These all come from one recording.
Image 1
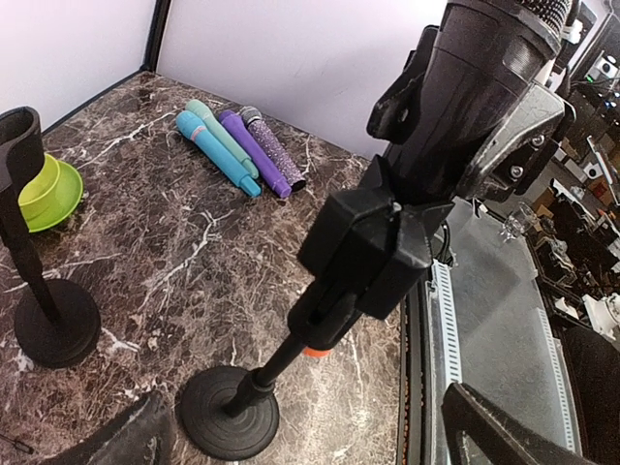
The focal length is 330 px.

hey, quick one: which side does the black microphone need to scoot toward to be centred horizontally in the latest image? left
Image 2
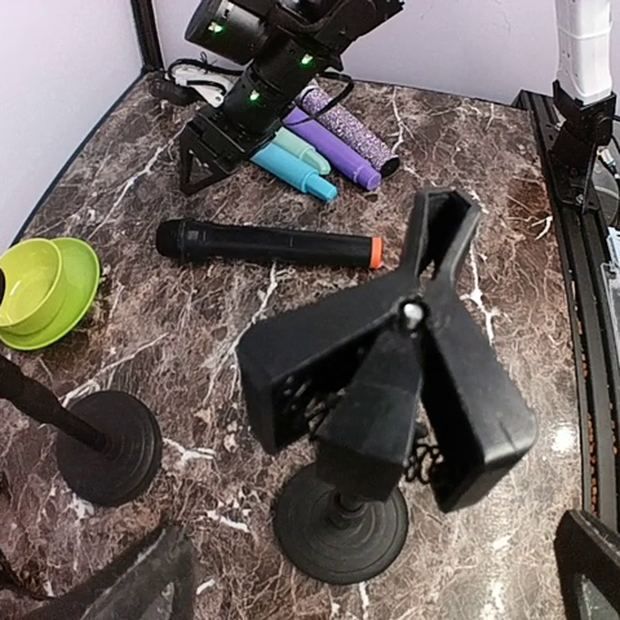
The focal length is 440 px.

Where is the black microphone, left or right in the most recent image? left
